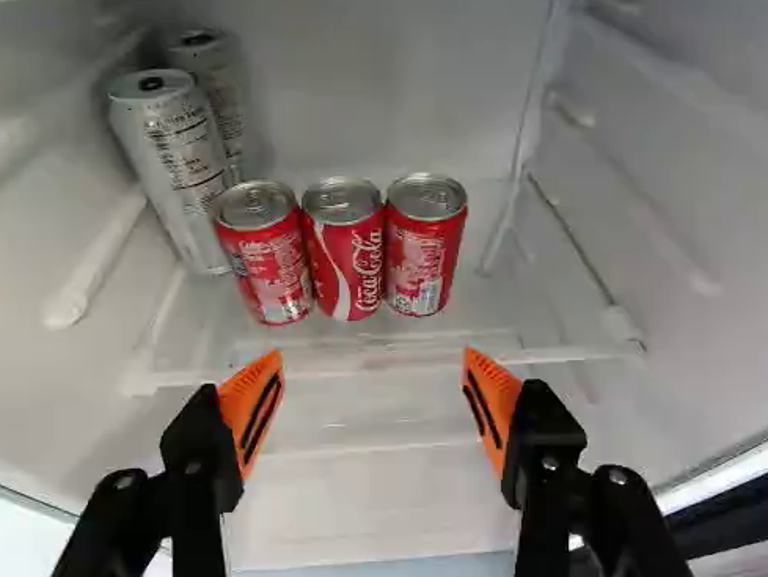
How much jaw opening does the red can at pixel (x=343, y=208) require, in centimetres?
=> 5.3 centimetres.
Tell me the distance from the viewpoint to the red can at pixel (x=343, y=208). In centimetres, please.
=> 25.0 centimetres.
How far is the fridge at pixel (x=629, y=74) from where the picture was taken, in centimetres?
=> 28.5 centimetres.
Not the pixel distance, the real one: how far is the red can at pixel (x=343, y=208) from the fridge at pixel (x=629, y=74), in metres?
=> 0.248 metres.
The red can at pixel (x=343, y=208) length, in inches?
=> 4.3 inches.
